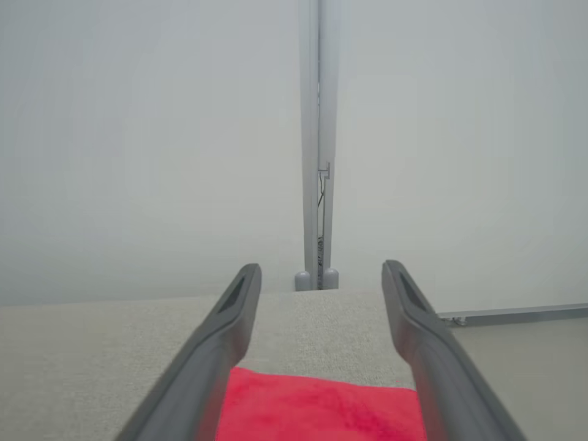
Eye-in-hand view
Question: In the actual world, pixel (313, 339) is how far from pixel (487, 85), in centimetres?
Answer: 55.2

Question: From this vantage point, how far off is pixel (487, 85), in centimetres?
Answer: 54.7

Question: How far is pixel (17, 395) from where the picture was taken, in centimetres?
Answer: 28.8

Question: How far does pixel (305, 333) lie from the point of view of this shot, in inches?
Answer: 14.4

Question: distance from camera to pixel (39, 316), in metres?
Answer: 0.424

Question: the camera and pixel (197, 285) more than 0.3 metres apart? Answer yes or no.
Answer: Yes.

